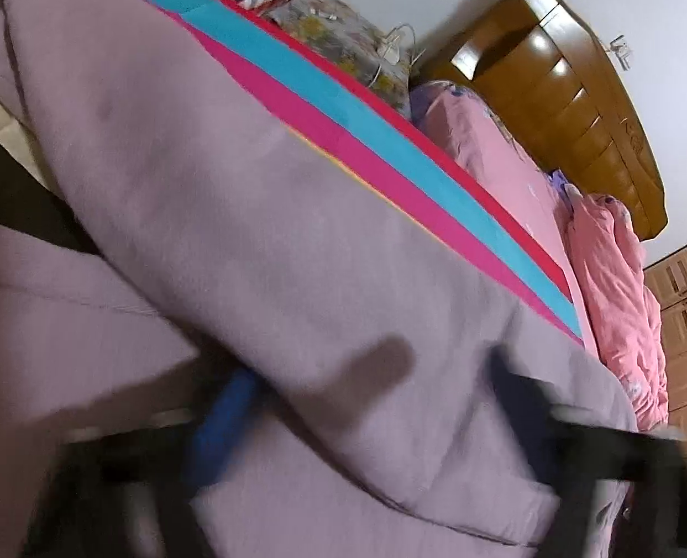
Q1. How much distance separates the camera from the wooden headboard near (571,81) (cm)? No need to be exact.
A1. 97

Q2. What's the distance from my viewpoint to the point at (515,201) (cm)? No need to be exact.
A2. 79

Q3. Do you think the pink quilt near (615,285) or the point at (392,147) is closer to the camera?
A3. point at (392,147)

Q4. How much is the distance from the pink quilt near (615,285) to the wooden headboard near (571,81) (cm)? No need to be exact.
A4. 85

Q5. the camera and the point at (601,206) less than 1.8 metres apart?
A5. yes

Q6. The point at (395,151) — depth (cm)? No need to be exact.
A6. 27

